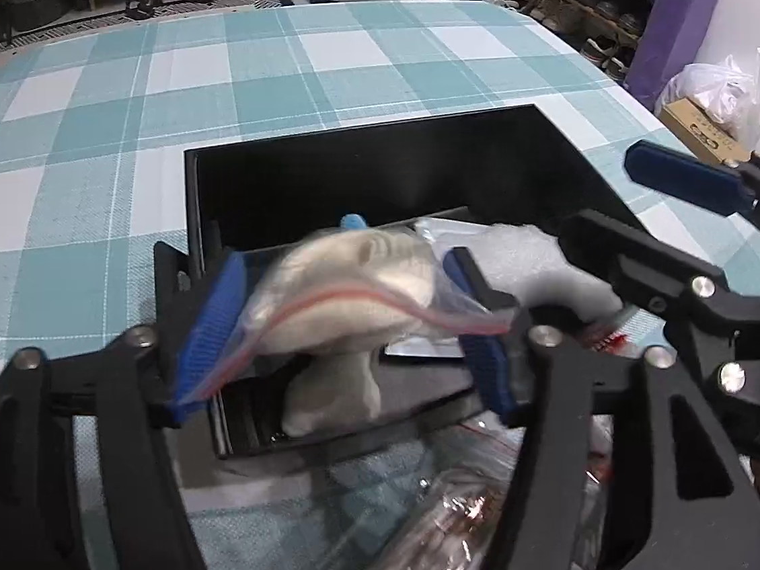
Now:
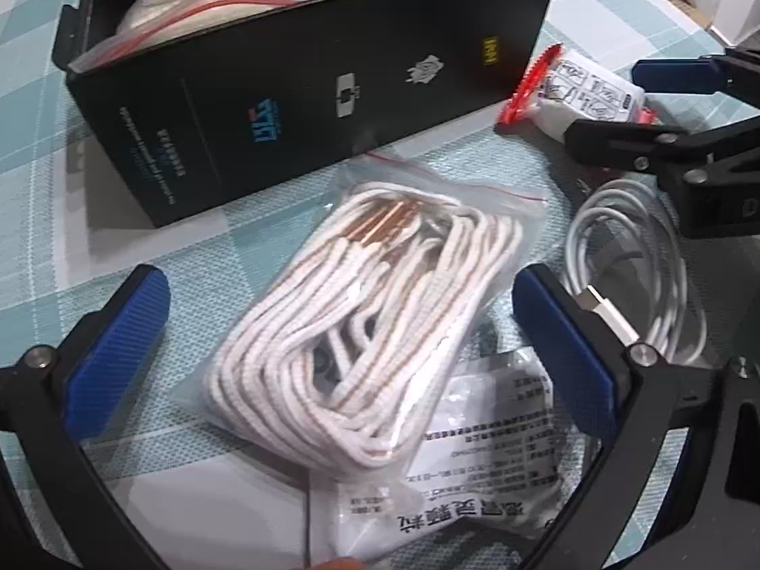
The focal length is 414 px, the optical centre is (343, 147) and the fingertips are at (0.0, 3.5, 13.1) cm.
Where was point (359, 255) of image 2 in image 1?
[452, 543]
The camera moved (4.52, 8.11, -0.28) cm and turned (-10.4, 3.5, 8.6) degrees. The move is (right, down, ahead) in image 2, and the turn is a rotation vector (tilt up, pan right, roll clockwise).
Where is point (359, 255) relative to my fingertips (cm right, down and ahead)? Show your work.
Match in image 1: (452, 543)
Lens distortion: too large to triangulate
Depth ≈ 11.4 cm
Right of the camera = (x - centre x) · depth / focal length = (359 - 343) · 11.4 / 414 = 0.4 cm
Down from the camera = (y - centre y) · depth / focal length = (255 - 147) · 11.4 / 414 = 3.0 cm
Offset = (right, down, depth) - fingertips = (0.4, 3.0, 11.4) - (0.0, 3.5, 13.1) = (0.4, -0.5, -1.7) cm
Would the fingertips close on that exact spot? yes
